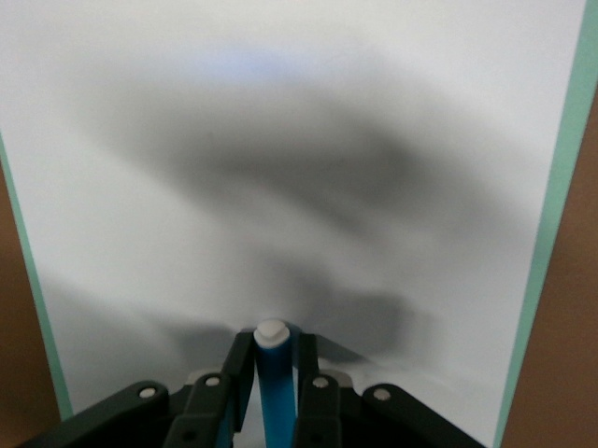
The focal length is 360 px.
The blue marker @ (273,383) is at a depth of 15.1 centimetres.
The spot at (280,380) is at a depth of 15.1 centimetres.
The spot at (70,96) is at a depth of 13.7 centimetres.
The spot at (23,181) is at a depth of 15.0 centimetres.
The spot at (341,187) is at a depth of 13.9 centimetres.
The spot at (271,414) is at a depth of 15.6 centimetres.
